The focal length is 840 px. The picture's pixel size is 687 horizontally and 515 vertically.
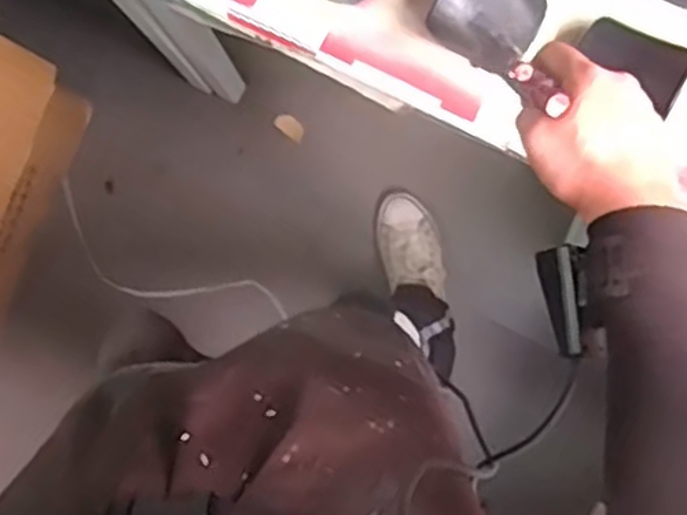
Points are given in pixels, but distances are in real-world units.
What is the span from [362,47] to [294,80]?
80.1 cm

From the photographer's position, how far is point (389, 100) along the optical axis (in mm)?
760

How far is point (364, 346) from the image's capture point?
2.239 feet

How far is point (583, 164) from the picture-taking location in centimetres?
50.4

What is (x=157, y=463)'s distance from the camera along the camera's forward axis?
18.06 inches

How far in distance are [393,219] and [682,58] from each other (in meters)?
0.815

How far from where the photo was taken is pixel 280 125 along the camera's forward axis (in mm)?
1559

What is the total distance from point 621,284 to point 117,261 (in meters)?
1.323

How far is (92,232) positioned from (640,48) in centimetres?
119.6

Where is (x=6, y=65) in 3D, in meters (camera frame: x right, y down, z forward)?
(-0.420, -0.241, 1.028)

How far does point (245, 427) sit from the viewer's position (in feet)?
1.603

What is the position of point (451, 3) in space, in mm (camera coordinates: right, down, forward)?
(93, -220, 705)

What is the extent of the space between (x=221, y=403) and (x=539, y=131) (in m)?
0.250

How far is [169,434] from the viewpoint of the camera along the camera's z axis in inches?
18.52

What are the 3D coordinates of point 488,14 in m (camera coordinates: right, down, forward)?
(0.125, -0.210, 0.704)

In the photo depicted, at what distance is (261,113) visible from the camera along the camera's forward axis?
1.553 m

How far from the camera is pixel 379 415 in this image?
546 millimetres
